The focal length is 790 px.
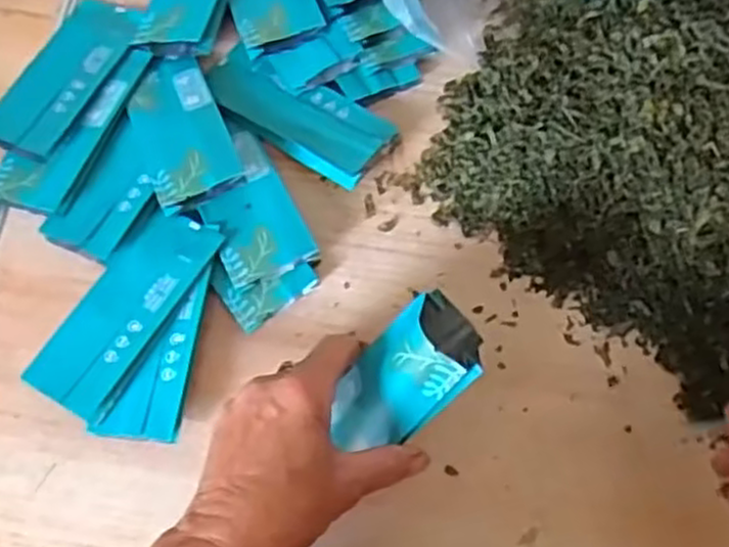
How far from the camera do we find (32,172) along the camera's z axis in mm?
493

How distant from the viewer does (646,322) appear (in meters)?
0.485

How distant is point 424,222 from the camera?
50.8 cm

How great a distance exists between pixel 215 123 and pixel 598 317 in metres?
0.266

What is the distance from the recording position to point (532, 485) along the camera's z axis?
0.449 meters

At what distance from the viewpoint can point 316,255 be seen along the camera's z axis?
48.4 centimetres

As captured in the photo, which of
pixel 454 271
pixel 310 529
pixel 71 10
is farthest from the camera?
pixel 71 10

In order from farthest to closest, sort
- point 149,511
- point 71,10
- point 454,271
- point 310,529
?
point 71,10
point 454,271
point 149,511
point 310,529

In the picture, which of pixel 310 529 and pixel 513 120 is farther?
pixel 513 120

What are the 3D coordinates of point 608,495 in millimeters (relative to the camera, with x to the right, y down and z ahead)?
(138, 126, 449)

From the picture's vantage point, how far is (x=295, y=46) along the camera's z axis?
21.00 inches

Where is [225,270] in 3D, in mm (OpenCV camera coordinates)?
(-84, -2, 475)

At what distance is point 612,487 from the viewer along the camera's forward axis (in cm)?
45.1

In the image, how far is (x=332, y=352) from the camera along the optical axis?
0.397m

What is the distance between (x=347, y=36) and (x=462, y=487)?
296 mm

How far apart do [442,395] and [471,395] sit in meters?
0.103

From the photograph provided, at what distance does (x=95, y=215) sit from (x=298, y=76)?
162 millimetres

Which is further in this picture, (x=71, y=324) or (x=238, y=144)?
(x=238, y=144)

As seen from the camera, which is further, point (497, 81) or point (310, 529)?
point (497, 81)

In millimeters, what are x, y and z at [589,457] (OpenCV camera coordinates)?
(129, 106, 455)

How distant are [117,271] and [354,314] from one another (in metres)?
0.147

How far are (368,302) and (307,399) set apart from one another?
0.456 ft

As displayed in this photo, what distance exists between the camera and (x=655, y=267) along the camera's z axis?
0.476 m
